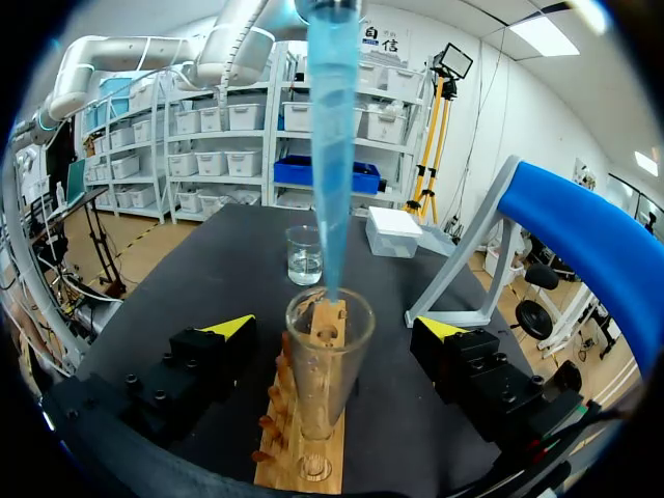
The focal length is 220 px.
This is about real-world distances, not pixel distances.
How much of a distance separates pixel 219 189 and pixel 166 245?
808mm

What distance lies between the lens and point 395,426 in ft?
0.55

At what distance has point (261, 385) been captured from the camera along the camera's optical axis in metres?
0.20

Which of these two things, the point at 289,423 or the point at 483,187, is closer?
the point at 289,423

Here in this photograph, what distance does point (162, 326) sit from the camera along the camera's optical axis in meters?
0.23

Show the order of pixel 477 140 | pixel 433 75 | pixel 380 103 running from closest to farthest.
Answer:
pixel 433 75 < pixel 380 103 < pixel 477 140

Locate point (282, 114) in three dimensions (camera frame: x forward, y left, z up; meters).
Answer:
(1.575, 0.453, 1.075)

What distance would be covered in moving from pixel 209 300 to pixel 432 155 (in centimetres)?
227.8

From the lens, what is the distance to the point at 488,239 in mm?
2360

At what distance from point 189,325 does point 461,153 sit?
2.60 metres

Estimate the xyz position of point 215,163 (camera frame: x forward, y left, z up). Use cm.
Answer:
(167.6, 110.1, 72.0)

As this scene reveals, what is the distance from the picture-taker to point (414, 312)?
0.29 m

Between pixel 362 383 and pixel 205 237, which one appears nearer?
pixel 362 383

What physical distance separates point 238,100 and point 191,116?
1.763 feet

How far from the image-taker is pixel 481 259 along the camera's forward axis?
2128mm

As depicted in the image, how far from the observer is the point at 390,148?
152.9cm

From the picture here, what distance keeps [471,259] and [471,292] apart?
2.10 m

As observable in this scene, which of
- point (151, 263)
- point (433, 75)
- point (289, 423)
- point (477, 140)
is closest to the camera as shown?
point (289, 423)

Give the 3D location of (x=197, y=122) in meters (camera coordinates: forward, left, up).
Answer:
(1.534, 1.317, 1.135)

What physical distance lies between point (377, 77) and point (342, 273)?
162.7 cm

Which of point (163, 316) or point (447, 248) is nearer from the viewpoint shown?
point (163, 316)

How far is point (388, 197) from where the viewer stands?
1.76m

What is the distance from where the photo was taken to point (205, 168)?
1697 millimetres
